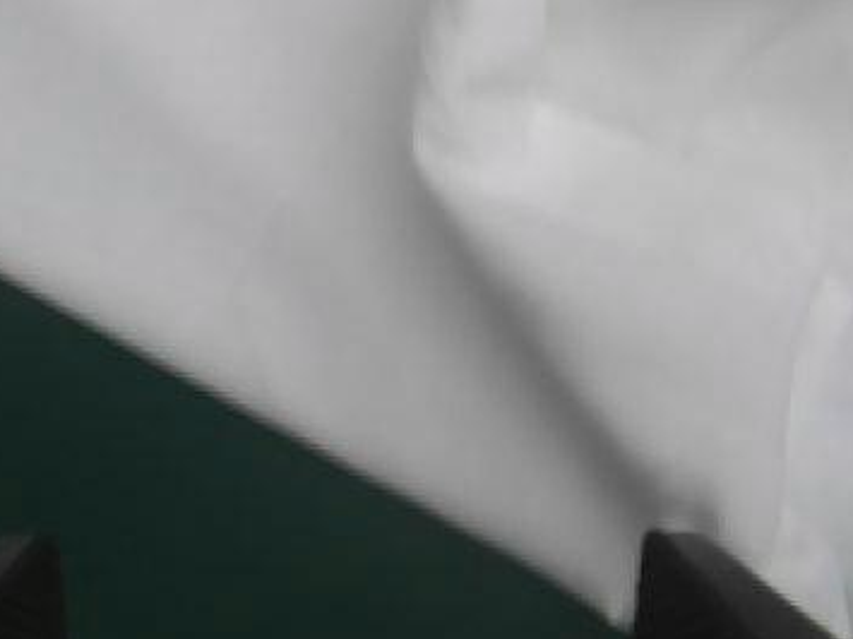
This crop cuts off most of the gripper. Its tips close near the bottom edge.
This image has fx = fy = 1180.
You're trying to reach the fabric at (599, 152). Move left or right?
Right.
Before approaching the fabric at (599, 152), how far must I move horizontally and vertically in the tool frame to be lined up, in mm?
49 millimetres to the right; 22 millimetres up.
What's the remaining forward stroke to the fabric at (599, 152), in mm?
115 millimetres.
